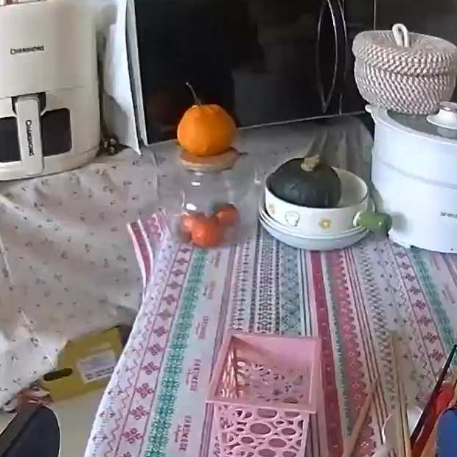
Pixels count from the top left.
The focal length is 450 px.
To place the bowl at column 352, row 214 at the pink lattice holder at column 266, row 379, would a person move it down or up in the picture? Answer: down
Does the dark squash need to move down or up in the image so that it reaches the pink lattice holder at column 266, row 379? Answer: down
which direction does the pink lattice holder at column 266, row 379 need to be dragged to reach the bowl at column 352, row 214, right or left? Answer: right
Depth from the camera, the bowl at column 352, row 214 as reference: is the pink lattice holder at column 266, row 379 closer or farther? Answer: closer
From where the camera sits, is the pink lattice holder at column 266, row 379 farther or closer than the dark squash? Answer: closer
